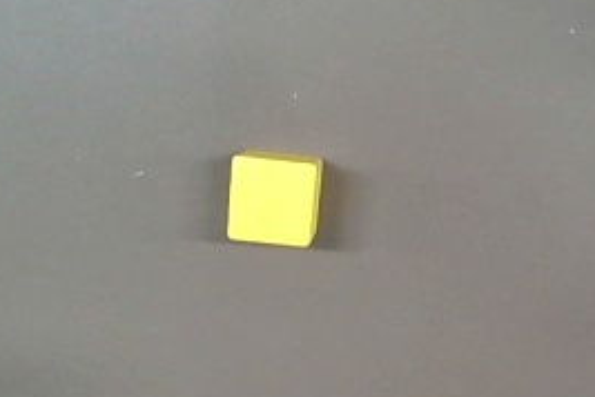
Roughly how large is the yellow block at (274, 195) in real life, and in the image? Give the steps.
Real size: about 5.3 cm
Edges: (270, 244), (278, 153)
Apparent size = sqrt((278 - 270)^2 + (244 - 153)^2) = 91 px
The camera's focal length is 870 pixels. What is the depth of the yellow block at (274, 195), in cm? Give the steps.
Distance = focal length * real size / apparent size = 870 * 5.3 / 91 = 50.7 cm
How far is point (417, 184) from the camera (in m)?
0.549
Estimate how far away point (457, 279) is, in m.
0.563
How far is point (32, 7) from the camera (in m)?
0.528
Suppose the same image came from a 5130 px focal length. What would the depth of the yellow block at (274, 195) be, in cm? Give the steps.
Distance = focal length * real size / apparent size = 5130 * 5.3 / 91 = 298.8 cm
